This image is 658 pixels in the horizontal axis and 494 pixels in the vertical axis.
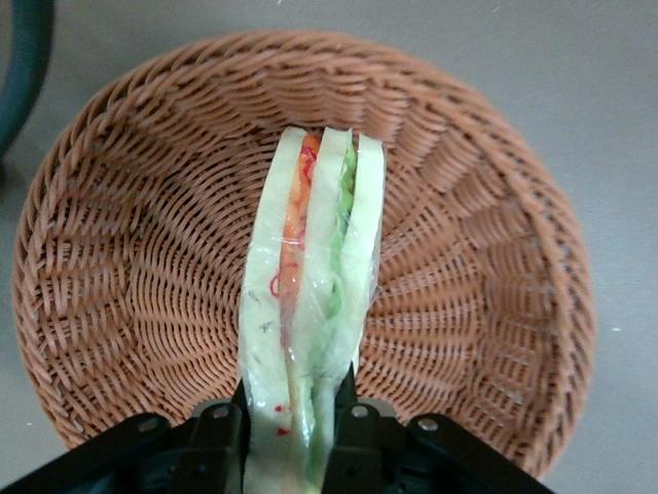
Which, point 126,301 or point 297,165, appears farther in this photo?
point 126,301

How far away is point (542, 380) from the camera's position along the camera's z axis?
193 mm

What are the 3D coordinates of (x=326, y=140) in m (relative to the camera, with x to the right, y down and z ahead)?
(-0.002, -0.044, 0.156)

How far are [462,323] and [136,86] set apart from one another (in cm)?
20.6

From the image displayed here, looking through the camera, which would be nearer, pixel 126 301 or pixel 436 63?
pixel 436 63

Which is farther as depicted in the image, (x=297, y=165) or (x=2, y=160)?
(x=2, y=160)

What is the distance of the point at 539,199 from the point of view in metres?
0.172

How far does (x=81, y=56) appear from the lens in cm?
23.1

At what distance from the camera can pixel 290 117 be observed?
0.205 meters

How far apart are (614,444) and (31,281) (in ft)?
1.166

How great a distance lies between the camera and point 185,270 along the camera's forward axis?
0.240 m

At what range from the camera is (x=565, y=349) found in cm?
18.0

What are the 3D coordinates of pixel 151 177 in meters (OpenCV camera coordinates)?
(-0.102, -0.042, 0.224)

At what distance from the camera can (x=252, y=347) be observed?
13.1cm

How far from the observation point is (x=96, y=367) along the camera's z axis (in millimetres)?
242

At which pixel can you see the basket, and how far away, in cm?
(135,268), 24.6 cm

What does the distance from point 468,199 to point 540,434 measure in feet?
0.393

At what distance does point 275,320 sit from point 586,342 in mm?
144
